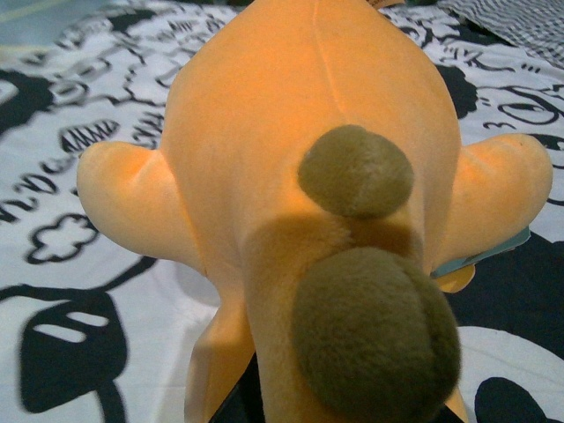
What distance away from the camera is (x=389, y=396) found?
49mm

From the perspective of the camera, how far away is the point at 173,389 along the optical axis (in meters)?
0.23

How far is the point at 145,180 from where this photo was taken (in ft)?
0.38

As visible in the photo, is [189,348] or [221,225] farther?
[189,348]

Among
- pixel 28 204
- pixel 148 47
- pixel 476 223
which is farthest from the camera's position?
pixel 148 47

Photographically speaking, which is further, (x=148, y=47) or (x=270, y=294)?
(x=148, y=47)

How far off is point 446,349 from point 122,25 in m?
1.11

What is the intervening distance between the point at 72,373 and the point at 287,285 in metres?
0.24

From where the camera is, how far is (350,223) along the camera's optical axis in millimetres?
63

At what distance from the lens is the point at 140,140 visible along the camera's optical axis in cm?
48.3

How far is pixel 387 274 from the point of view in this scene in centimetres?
5.6

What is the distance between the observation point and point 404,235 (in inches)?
2.54

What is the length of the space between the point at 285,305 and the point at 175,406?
201 millimetres

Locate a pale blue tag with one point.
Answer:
(515, 241)

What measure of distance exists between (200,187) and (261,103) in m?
0.03

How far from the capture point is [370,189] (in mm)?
61

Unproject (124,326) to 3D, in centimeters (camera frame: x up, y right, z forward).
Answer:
(-8.3, -11.8, 26.2)

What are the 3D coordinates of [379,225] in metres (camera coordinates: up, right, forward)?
(-0.002, 0.017, 0.063)
